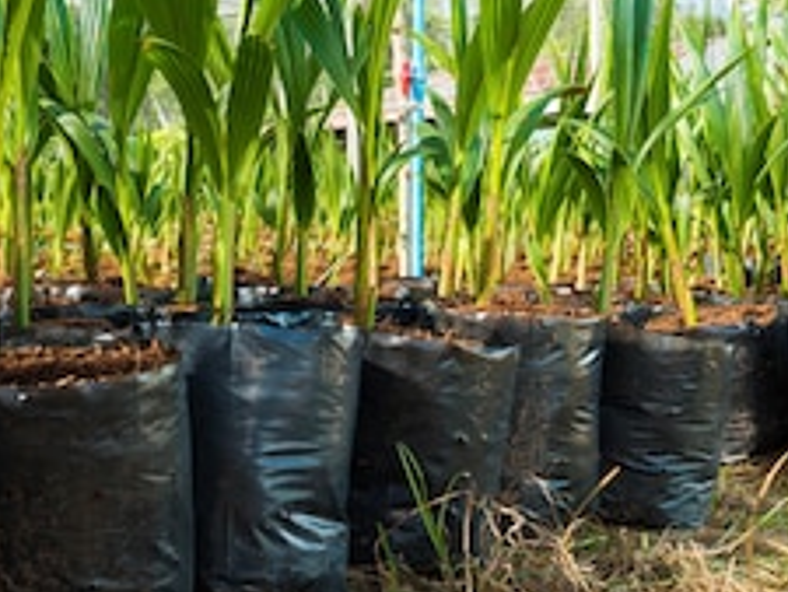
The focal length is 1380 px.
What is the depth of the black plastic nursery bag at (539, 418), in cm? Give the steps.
Edges: (533, 312), (533, 520)
Physical span: about 24.9 cm
Apparent span = 520 - 312 = 208 px
Distance from the camera = focal length * physical span / apparent span = 1380 * 24.9 / 208 = 165.2 cm
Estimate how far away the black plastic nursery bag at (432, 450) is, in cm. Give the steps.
Edges: (439, 335), (416, 569)
Physical span: about 24.6 cm
Apparent span = sqrt((439 - 416)^2 + (569 - 335)^2) = 235 px
Distance from the camera = focal length * physical span / apparent span = 1380 * 24.6 / 235 = 144.5 cm
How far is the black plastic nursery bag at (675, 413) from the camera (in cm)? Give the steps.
Edges: (674, 330), (658, 531)
Physical span: about 25.6 cm
Apparent span = sqrt((674 - 658)^2 + (531 - 330)^2) = 202 px
Distance from the camera = focal length * physical span / apparent span = 1380 * 25.6 / 202 = 174.9 cm
